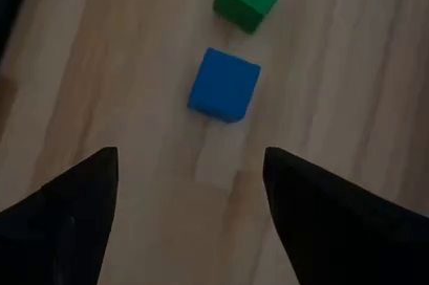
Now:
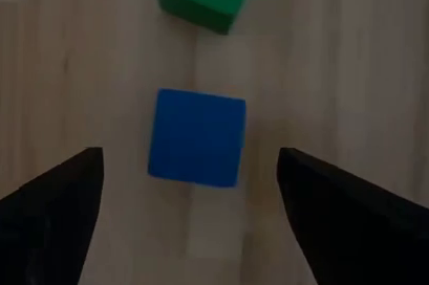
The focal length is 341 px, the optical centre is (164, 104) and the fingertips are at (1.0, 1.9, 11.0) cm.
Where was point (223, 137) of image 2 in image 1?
[243, 84]
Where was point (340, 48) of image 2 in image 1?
[326, 55]
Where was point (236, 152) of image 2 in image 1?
[249, 94]
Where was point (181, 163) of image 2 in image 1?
[212, 96]
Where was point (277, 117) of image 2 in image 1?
[277, 91]
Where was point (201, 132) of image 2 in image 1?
[229, 78]
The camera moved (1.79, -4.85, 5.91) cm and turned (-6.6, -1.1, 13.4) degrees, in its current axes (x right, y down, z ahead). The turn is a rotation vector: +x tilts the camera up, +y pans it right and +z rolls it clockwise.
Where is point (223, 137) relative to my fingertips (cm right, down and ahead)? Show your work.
In image 1: (243, 84)
Lens distortion: small
Without the rotation = (243, 84) rotated by (6.6, 1.1, -13.4) degrees = (240, 25)
Shift in y = 25 - 137 = -112 px
Pixels from centre = 25 - 104 = -79 px
Depth = (focal length * move down - pixels from centre * move ahead) / shift = (341 * (-4.85) - (-79) * 5.91) / (-112) = (-1653.85 - (-466.89)) / (-112) = -1186.96 / (-112) = 10.6 cm
Right of the camera = (x - centre x) * depth / focal length = (223 - 164) * 10.6 / 341 = 1.8 cm
Down from the camera = (y - centre y) * depth / focal length = (137 - 104) * 10.6 / 341 = 1.0 cm
Offset = (right, down, depth) - fingertips = (1.8, 1.0, 10.6) - (1.0, 1.9, 11.0) = (0.8, -0.9, -0.4) cm
Is that point where the fingertips would close? yes
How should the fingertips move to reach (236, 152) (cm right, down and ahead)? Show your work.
In image 1: (249, 94)
Lens distortion: small
Without the rotation = (249, 94) rotated by (6.6, 1.1, -13.4) degrees = (248, 34)
Shift in y = 34 - 152 = -118 px
Pixels from centre = 34 - 104 = -70 px
Depth = (focal length * move down - pixels from centre * move ahead) / shift = (341 * (-4.85) - (-70) * 5.91) / (-118) = (-1653.85 - (-413.7)) / (-118) = -1240.15 / (-118) = 10.5 cm
Right of the camera = (x - centre x) * depth / focal length = (236 - 164) * 10.5 / 341 = 2.2 cm
Down from the camera = (y - centre y) * depth / focal length = (152 - 104) * 10.5 / 341 = 1.5 cm
Offset = (right, down, depth) - fingertips = (2.2, 1.5, 10.5) - (1.0, 1.9, 11.0) = (1.2, -0.4, -0.5) cm
Is that point where the fingertips would close? yes
